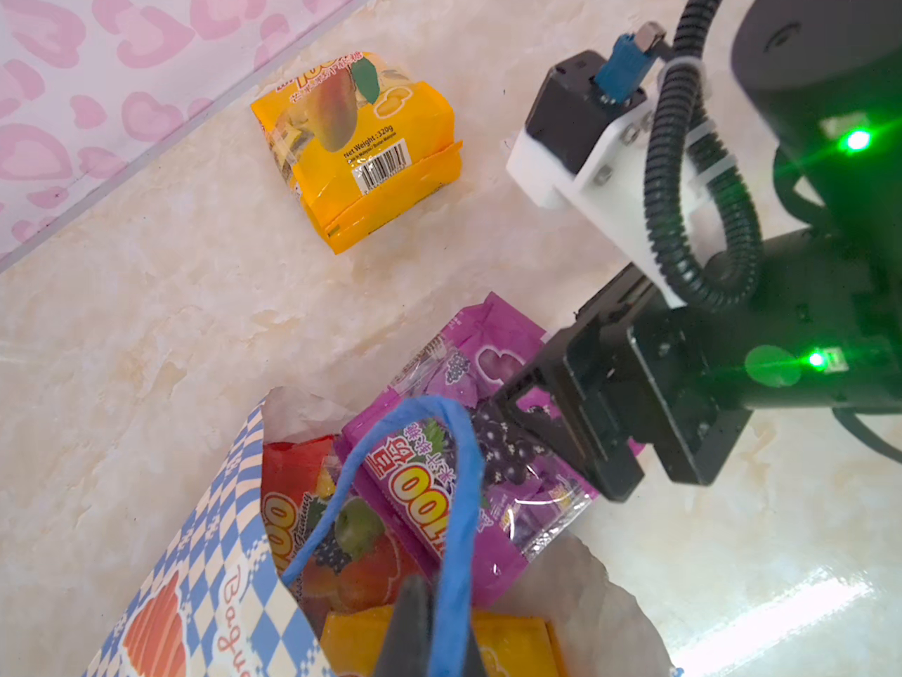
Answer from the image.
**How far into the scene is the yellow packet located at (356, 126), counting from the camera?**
The yellow packet located at (356, 126) sits about 36.2 cm away.

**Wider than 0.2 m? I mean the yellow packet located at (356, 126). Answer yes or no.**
No.

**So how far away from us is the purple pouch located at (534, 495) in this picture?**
Somewhere near 27.2 cm.

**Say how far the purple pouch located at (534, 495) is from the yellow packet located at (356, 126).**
Roughly 27.8 cm in a straight line.

